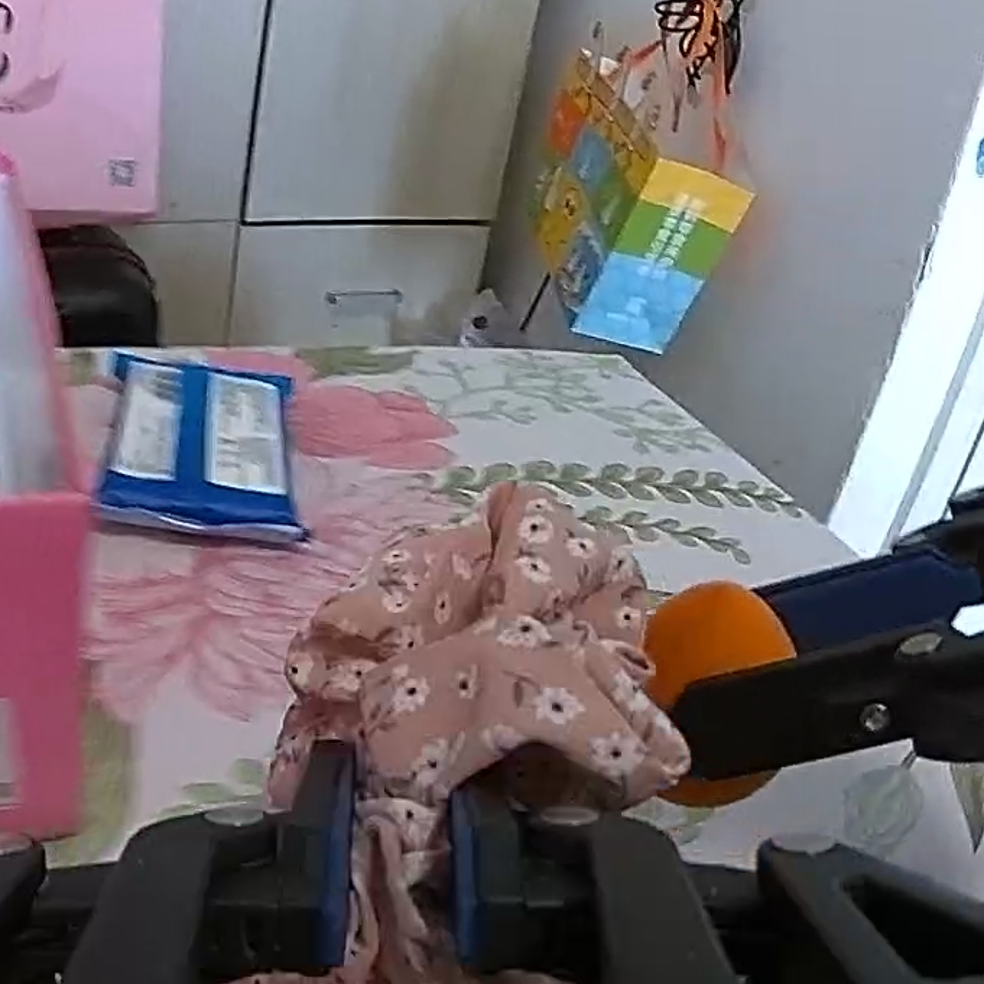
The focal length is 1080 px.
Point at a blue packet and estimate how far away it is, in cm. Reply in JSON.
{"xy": [198, 455], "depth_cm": 42.2}
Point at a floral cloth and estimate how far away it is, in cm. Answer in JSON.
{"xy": [406, 435], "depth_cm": 50.7}
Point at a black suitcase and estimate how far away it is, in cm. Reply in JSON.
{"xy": [101, 286], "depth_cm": 95.2}
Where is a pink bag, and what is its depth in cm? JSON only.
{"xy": [29, 51], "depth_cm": 88.6}
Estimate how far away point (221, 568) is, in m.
0.394
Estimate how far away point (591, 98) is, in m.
1.010
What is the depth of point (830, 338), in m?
0.863
